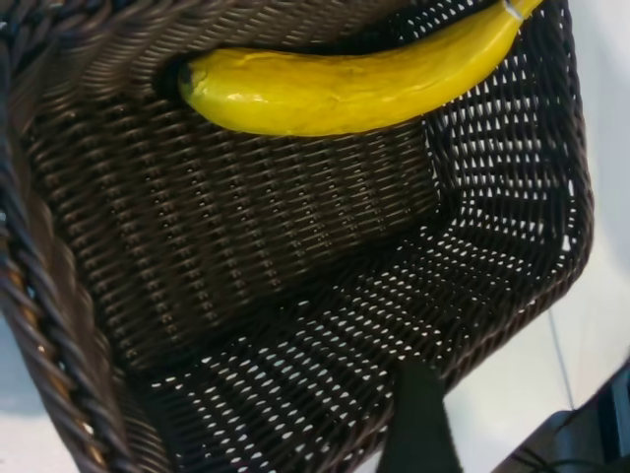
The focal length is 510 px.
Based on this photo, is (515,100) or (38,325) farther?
(515,100)

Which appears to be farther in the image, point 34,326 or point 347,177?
point 347,177

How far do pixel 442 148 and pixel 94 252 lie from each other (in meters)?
0.171

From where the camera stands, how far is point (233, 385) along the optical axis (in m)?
0.197

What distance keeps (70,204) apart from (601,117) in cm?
35.7

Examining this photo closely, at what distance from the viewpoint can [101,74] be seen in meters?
0.171

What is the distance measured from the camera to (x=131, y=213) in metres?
0.193

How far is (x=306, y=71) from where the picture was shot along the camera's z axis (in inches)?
7.59

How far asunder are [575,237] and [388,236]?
0.279 feet

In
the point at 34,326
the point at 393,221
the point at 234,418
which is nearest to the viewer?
the point at 34,326

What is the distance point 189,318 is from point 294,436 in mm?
63

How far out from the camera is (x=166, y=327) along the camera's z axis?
0.203m

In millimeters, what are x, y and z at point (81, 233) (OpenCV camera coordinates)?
(-86, 3, 184)

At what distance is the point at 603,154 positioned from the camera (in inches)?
15.06

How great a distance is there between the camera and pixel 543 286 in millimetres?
228

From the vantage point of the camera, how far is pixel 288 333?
214 mm

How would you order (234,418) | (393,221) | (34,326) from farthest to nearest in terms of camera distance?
(393,221)
(234,418)
(34,326)

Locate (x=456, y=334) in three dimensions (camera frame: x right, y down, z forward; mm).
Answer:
(56, 46, 213)

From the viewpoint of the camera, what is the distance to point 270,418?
18.5 cm

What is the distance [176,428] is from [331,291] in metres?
0.086

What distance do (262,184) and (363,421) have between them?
0.103m

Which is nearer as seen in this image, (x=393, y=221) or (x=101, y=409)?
(x=101, y=409)

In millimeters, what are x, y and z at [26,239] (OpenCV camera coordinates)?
(-69, 4, 120)
